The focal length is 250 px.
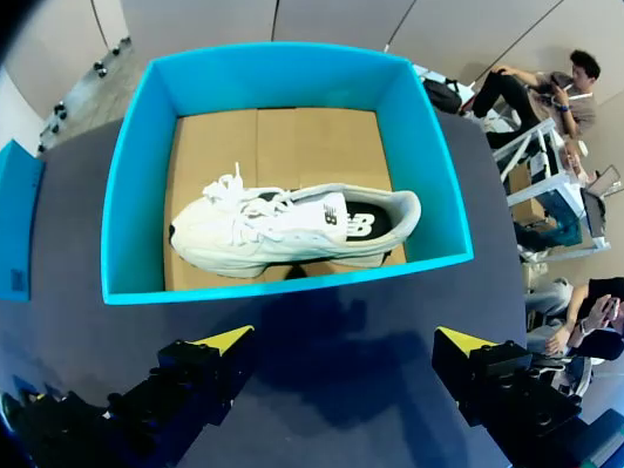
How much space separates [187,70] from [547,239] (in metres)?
1.763

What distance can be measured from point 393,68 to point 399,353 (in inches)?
17.06

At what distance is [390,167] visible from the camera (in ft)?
1.240

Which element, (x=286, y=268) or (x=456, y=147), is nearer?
(x=286, y=268)

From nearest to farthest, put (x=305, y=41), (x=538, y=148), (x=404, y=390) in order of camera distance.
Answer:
(x=404, y=390)
(x=538, y=148)
(x=305, y=41)

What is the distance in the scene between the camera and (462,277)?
0.367 meters

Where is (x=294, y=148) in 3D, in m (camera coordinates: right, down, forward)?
(-0.029, -0.132, 0.367)

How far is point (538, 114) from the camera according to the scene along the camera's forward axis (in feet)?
3.253

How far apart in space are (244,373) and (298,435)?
0.298 m

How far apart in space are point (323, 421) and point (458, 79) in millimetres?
2286

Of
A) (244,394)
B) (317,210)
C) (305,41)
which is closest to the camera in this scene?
(317,210)

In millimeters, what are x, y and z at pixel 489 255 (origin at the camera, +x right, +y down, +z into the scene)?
(342, 39, 388)

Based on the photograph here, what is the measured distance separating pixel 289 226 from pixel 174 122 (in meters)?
0.292

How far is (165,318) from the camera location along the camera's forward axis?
288 mm

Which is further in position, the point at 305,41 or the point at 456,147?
the point at 305,41

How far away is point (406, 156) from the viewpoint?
1.082ft

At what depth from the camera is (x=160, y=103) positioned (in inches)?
10.59

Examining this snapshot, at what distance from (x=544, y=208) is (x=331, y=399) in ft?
4.210

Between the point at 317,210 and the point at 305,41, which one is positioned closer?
the point at 317,210

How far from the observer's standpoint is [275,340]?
0.305 m

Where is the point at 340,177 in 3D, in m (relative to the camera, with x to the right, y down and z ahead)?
(0.043, -0.086, 0.369)

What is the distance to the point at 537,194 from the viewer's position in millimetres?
763

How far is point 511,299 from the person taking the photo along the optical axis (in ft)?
1.236
